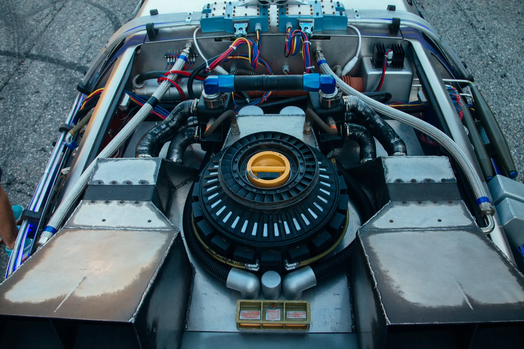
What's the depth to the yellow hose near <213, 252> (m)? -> 1.352 m
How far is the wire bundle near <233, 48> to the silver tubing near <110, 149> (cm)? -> 58.7 cm
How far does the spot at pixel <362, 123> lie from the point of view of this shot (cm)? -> 164.1 cm
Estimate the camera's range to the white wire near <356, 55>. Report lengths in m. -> 1.901 m
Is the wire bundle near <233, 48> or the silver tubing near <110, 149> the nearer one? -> The silver tubing
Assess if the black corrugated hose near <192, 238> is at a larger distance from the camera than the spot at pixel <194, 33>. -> No
